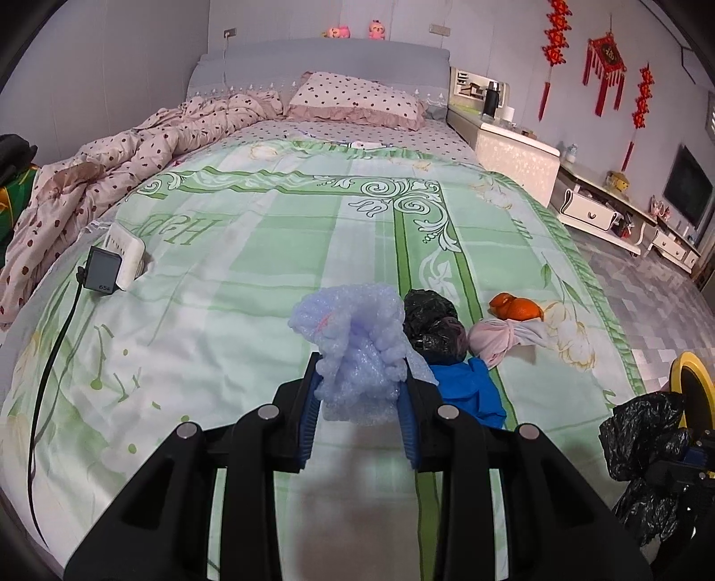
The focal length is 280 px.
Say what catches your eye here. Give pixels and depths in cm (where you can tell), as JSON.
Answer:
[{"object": "quilt", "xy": [112, 179]}, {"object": "bed", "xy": [224, 250], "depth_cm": 35.2}, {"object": "charger", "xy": [104, 271]}]

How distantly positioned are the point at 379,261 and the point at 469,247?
0.15 metres

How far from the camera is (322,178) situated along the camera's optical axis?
0.55 metres

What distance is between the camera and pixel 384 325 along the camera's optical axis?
4.55 inches

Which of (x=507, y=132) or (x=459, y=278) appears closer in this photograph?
(x=459, y=278)

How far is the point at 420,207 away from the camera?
47.2 cm

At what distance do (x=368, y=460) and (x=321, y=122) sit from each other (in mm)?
1509

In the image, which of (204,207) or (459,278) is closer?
(459,278)

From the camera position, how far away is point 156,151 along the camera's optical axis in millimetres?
708

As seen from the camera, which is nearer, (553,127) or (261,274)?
(261,274)

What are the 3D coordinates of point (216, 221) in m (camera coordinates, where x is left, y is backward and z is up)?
(0.239, -0.406, 0.114)

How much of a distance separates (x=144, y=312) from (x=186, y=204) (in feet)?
0.93

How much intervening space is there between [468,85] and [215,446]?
7.294 ft

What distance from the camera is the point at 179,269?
1.044 feet

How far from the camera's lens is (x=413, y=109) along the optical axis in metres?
1.26

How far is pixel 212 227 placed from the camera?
15.45 inches

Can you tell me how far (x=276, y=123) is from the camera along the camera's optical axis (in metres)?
1.20

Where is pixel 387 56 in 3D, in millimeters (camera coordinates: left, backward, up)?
(-194, -1377, 1612)
